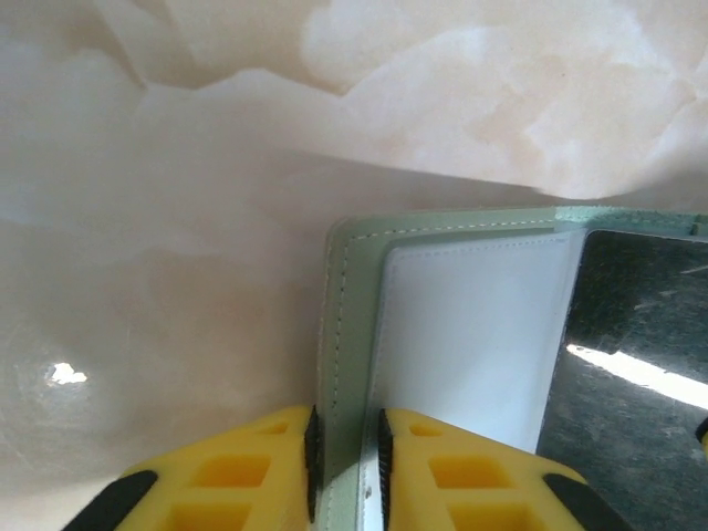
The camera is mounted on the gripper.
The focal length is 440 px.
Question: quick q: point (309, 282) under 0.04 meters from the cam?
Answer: No

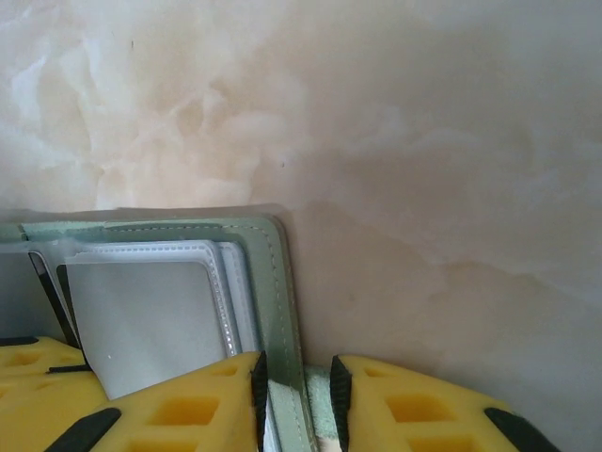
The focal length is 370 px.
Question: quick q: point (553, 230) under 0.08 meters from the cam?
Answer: Yes

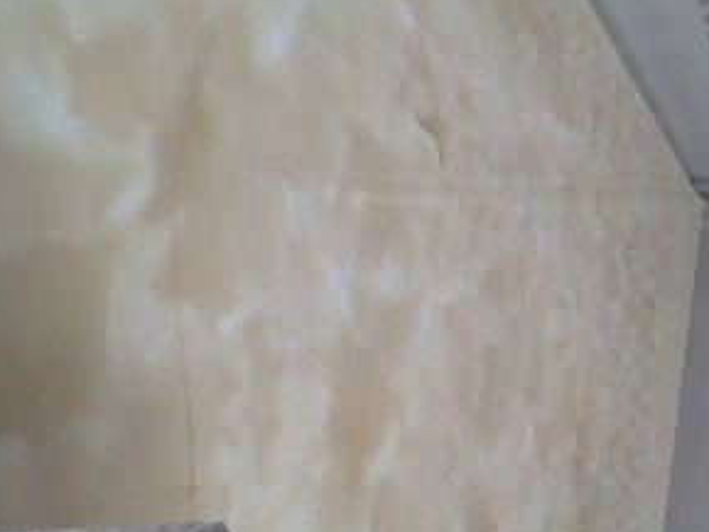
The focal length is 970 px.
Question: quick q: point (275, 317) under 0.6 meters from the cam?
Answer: Yes

